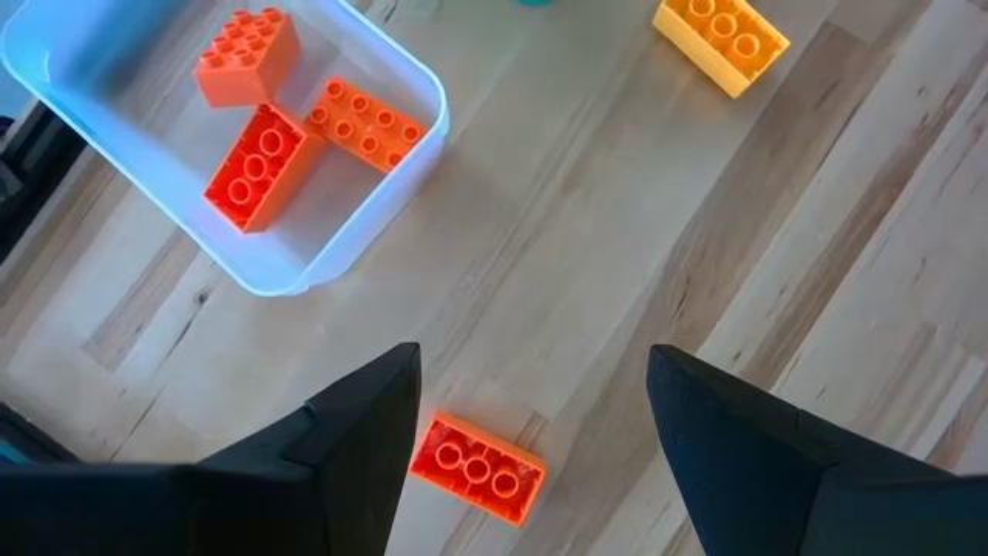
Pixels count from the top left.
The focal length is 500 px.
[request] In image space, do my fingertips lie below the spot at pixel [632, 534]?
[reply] no
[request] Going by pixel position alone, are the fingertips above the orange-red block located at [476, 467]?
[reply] yes
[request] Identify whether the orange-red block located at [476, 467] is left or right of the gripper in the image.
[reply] left
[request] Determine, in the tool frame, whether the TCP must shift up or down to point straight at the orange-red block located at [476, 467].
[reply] down
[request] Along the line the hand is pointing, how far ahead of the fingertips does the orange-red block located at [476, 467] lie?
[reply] 11.4 centimeters
